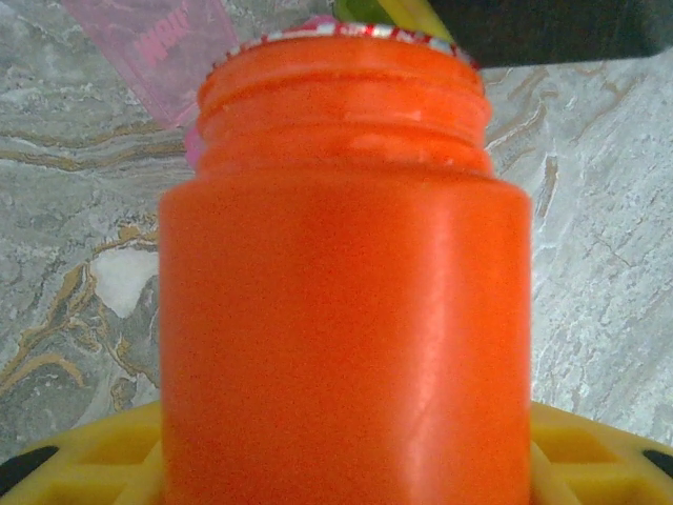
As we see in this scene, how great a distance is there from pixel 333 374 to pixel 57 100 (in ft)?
0.396

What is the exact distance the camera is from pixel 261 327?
49 millimetres

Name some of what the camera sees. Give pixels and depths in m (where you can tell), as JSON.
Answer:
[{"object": "clear pink lid", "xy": [157, 42]}, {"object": "orange cylindrical bottle", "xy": [347, 294], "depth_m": 0.048}]

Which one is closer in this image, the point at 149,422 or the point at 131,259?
the point at 149,422

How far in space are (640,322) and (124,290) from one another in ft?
0.619

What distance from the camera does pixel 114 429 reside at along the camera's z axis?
0.068 meters

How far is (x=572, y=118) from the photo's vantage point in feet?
0.526

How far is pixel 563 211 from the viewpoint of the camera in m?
0.157

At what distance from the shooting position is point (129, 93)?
0.121m

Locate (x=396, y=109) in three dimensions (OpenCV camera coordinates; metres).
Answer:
(0.007, -0.019, 0.054)

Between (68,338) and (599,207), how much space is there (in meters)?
0.189

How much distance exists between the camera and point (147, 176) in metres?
0.122

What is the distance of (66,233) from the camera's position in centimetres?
11.6

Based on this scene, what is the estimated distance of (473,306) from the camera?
51mm

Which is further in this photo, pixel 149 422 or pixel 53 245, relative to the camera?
pixel 53 245

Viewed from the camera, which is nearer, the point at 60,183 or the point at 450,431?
the point at 450,431

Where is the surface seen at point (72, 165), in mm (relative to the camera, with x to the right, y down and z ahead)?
(-77, -25, 117)

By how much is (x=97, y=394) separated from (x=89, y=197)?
56 mm
